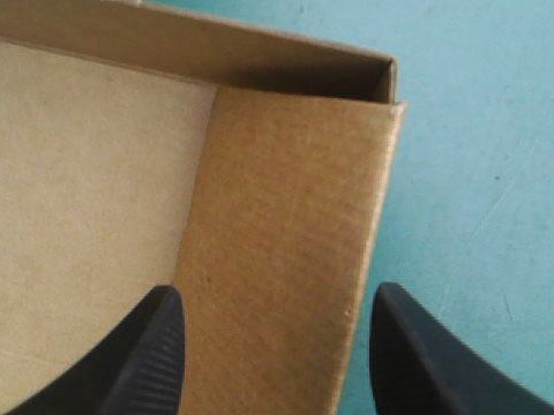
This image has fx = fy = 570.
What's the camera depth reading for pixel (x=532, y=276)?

Pixel (x=532, y=276) sits about 9.6 inches away.

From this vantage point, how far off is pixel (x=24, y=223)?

It's 9.9 inches away.

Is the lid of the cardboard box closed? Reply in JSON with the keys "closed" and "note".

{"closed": false, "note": "The box is open, and its inside can be seen."}

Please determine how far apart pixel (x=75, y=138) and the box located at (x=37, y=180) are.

That's roughly 1.0 inches.

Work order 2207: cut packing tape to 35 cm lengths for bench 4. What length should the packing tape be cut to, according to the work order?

35 cm

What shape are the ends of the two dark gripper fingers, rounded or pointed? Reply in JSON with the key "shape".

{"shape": "rounded"}

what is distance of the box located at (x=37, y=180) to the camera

About 9.8 inches from the camera.

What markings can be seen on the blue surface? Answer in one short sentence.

The blue surface has faint scratches and a few small dark specks.

